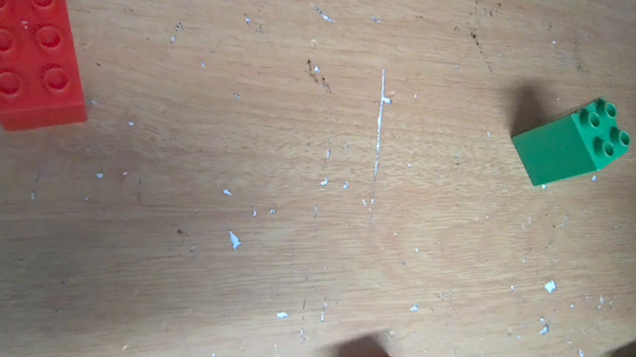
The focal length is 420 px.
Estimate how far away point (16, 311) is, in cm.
16.0
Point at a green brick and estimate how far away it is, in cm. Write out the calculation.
Position in the image: (573, 146)
Endpoints: (561, 118), (586, 173)
Apparent span = √((586 - 561)² + (173 - 118)²) = 60 px
Actual span ≈ 3.2 cm
Distance = focal length · actual span / apparent span = 420 · 3.2 / 60 = 22.4 cm
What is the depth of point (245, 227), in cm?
19.6
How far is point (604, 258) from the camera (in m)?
0.27
